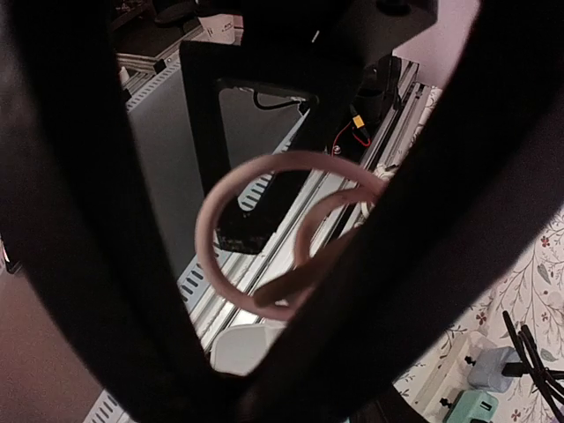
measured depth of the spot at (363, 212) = 37 cm.
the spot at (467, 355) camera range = 24 cm.
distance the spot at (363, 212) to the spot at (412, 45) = 39 cm.
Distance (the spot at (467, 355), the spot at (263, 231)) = 27 cm.
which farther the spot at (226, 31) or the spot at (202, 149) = The spot at (226, 31).
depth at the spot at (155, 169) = 44 cm.
